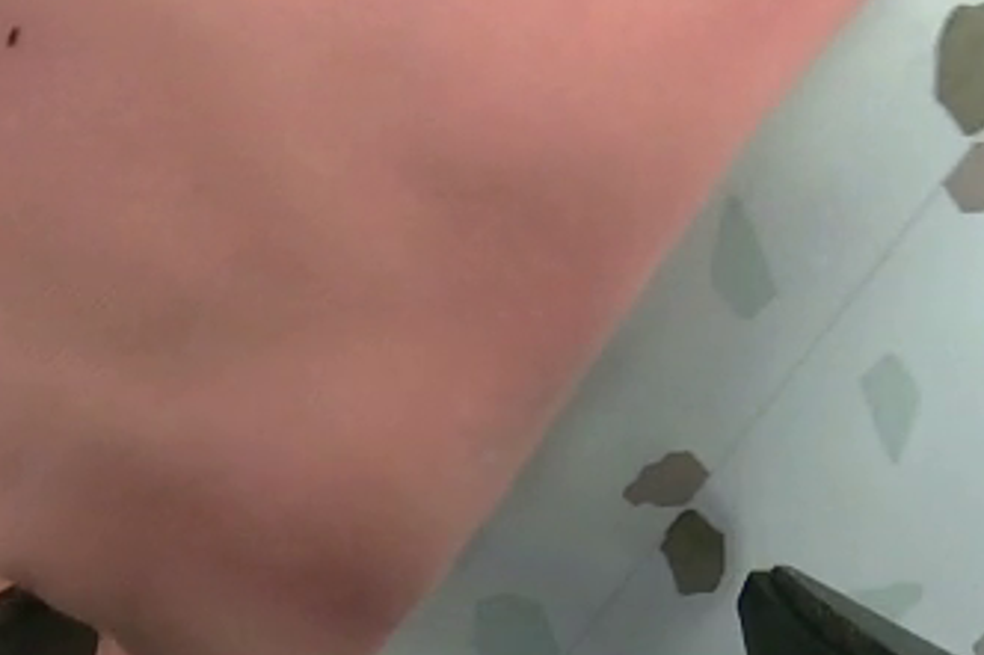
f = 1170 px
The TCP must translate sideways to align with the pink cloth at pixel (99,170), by 3.0 centimeters left.
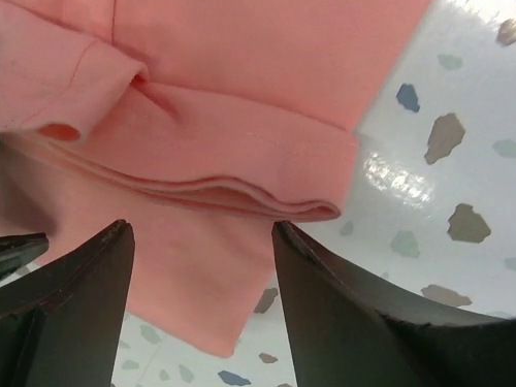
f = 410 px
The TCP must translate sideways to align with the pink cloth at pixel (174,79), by 1.1 centimeters left.
